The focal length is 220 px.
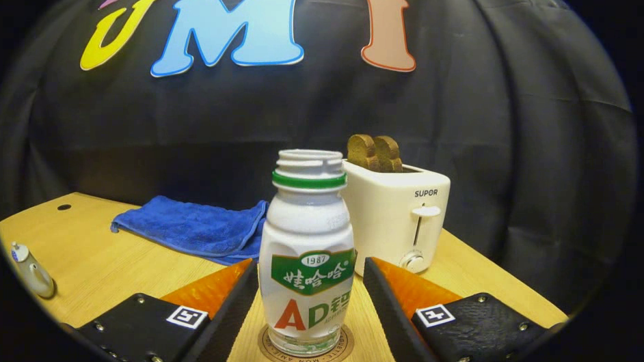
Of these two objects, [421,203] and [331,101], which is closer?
[421,203]

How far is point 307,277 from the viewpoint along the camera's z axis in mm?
98

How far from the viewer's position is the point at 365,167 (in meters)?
0.288

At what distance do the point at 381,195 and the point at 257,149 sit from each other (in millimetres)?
278

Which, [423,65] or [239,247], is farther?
[423,65]

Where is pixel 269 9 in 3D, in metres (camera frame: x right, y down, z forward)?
(-0.108, -0.416, 0.321)

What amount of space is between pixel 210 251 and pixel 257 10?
545 millimetres

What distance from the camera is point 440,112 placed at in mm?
430

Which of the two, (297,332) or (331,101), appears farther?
(331,101)

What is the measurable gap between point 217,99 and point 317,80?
202 millimetres

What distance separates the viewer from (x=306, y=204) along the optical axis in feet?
0.330

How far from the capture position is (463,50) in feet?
1.238

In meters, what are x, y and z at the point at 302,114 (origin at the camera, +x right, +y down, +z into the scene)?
(-0.036, -0.144, 0.399)

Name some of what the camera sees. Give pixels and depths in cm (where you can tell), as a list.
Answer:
- toaster [398,218]: 22.4 cm
- round coaster [342,350]

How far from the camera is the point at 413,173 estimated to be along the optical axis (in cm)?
24.9

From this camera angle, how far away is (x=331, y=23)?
1.146 ft

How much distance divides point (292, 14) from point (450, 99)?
420mm

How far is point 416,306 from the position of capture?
0.082 m
